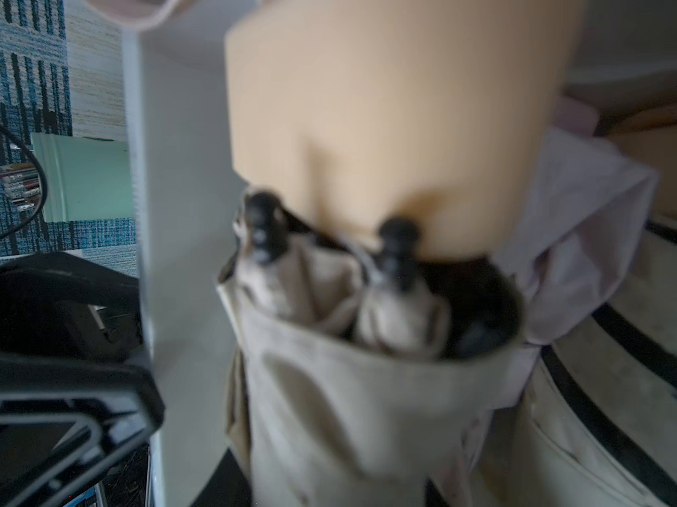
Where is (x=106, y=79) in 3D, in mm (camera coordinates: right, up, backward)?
(-399, 280, -463)

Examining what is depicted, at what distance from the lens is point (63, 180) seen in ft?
1.09

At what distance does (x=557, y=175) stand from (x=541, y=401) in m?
0.08

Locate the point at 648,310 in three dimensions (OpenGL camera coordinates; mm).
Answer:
(88, -15, -88)

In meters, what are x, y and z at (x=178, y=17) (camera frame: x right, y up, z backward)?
(-0.036, 0.050, -0.062)

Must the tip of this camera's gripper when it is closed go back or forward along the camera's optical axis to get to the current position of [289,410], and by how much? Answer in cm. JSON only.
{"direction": "back", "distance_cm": 4.0}

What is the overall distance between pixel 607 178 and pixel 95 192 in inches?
19.31

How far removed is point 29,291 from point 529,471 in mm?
207

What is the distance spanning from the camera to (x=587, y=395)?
10.0cm

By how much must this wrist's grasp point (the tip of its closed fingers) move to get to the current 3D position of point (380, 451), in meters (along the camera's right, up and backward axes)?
(0.013, 0.014, 0.039)

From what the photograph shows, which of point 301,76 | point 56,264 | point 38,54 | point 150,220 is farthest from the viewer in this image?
point 38,54

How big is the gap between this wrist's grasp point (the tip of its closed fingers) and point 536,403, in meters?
0.09

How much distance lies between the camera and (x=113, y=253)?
61.2 cm

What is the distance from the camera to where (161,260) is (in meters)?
0.08

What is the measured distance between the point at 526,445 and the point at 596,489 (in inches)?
0.96

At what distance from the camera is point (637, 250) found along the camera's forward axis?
8.9 centimetres

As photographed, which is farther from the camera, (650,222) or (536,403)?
(536,403)

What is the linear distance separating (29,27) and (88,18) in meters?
0.08

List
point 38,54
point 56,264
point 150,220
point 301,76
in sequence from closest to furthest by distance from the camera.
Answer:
point 301,76
point 150,220
point 56,264
point 38,54

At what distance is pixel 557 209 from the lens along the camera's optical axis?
0.267ft

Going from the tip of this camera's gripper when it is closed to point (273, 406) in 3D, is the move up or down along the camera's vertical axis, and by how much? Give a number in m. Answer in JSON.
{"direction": "up", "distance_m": 0.021}

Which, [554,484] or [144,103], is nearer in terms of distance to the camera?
[144,103]

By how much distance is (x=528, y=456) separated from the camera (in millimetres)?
120

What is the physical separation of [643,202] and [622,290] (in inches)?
1.09

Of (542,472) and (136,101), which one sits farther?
(542,472)

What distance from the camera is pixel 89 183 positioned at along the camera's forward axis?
1.160ft

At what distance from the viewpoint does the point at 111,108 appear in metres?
0.49
